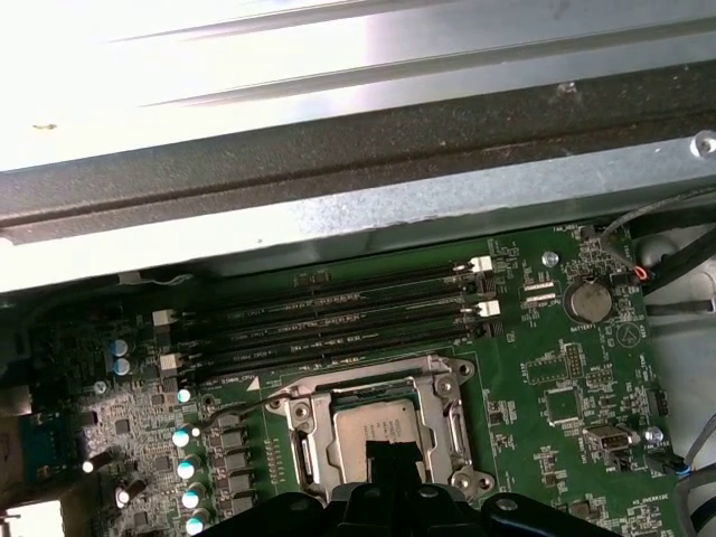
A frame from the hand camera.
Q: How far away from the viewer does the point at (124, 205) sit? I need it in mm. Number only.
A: 70
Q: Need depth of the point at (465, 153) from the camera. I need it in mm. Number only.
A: 71
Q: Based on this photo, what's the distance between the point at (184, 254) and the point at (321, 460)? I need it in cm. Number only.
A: 16.3
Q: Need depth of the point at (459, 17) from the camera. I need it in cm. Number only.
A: 24.7
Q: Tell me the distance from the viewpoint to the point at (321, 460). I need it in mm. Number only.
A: 206
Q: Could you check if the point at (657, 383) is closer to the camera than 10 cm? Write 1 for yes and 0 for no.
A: 0
